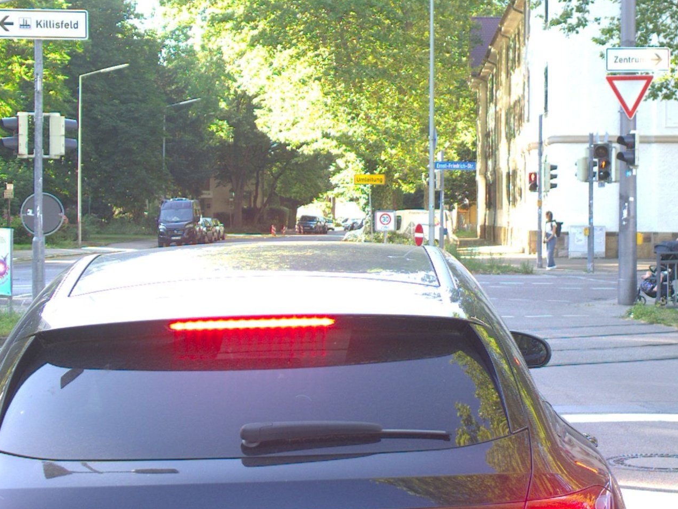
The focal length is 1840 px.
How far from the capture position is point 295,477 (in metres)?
3.75

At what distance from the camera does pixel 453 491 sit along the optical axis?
375 centimetres

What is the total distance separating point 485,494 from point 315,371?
54 cm

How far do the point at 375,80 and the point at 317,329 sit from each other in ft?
194

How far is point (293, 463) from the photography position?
3.76 m

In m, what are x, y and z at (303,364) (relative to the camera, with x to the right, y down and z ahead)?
(-0.08, 0.24, 4.05)

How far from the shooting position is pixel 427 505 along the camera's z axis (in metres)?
3.67

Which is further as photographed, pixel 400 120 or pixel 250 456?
pixel 400 120

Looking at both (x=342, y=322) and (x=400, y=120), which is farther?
(x=400, y=120)

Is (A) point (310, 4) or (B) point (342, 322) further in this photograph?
(A) point (310, 4)

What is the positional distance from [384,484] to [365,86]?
196 feet

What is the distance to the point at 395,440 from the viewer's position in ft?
12.4

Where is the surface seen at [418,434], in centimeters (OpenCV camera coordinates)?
(17, 37, 383)

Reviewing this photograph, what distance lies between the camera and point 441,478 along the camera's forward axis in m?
3.75

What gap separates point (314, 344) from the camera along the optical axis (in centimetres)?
408

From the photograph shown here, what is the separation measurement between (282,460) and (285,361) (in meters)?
0.40

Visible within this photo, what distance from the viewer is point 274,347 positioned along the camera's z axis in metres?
4.12

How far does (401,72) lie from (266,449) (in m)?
59.1

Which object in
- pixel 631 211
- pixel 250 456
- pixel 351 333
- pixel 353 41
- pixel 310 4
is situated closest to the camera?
pixel 250 456

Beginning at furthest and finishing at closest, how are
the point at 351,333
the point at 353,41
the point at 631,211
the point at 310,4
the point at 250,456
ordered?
the point at 353,41 → the point at 310,4 → the point at 631,211 → the point at 351,333 → the point at 250,456

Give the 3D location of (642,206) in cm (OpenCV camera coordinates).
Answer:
(968, -153, 5851)

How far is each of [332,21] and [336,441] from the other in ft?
194

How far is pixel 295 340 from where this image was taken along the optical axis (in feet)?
13.1
